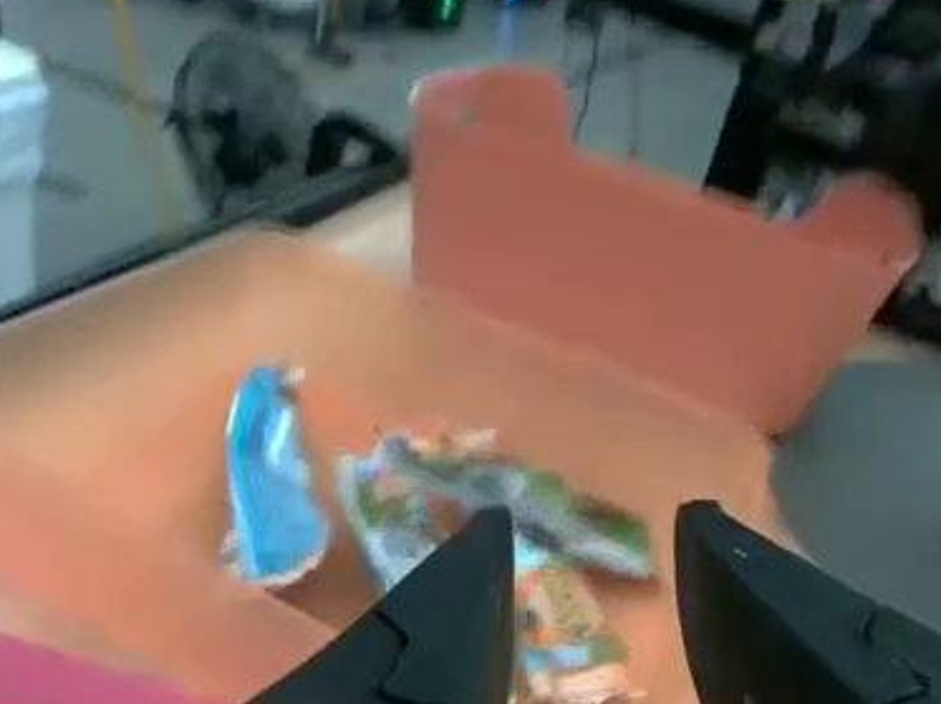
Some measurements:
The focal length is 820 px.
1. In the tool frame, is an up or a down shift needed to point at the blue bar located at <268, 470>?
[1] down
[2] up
1
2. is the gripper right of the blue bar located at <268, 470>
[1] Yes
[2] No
1
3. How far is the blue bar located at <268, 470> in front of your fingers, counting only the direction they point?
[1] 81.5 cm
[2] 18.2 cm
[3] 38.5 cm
2
